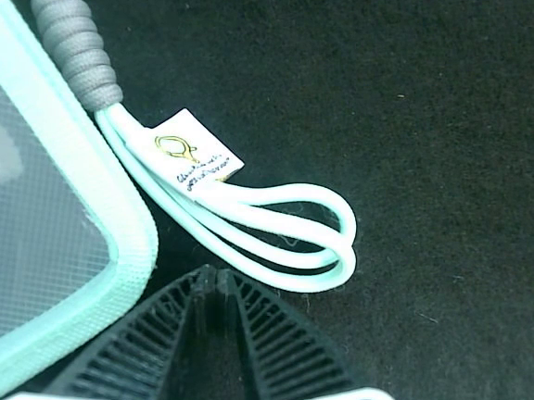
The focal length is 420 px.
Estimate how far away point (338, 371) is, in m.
0.088
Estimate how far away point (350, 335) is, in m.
0.145
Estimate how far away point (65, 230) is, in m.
0.141
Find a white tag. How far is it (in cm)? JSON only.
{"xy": [180, 150], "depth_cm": 13.8}
